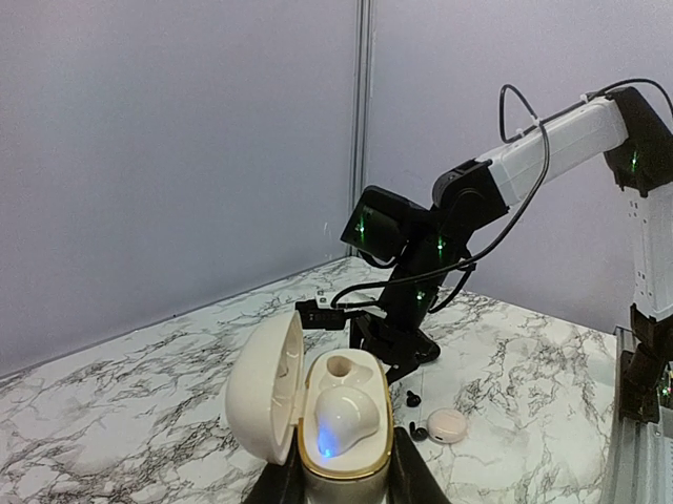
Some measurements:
- Which of the open white charging case at (346,447) or the point at (167,89) is the shorter distance from the camera?
- the open white charging case at (346,447)
- Which of the point at (446,33) or the point at (558,101) is the shorter distance from the camera?
- the point at (558,101)
- Which of the point at (207,318) or the point at (88,303) is the shorter distance from the camera?
- the point at (88,303)
- Which of the point at (603,330) or the point at (476,371) is the shorter distance from the camera?
- the point at (476,371)
